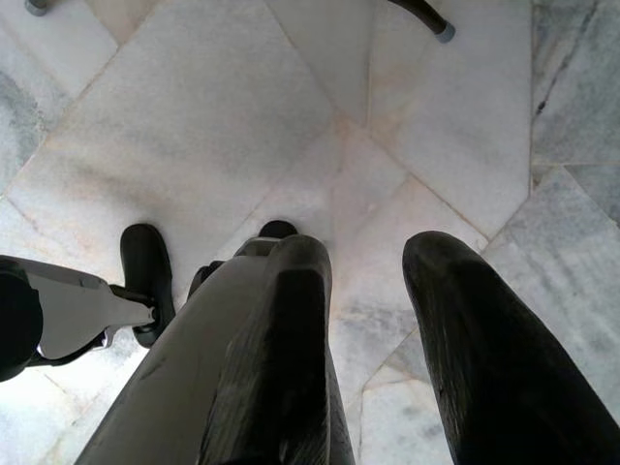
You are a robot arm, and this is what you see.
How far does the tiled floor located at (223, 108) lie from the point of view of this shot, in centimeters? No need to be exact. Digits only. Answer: 61
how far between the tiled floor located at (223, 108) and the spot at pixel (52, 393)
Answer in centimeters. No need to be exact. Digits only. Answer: 54
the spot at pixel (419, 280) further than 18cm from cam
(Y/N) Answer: N
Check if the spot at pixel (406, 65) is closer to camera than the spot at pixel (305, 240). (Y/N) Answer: N
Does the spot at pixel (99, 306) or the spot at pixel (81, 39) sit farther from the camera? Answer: spot at pixel (81, 39)
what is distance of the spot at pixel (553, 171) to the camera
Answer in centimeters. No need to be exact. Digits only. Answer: 62
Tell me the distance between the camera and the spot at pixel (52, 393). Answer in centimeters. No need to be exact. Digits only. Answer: 64
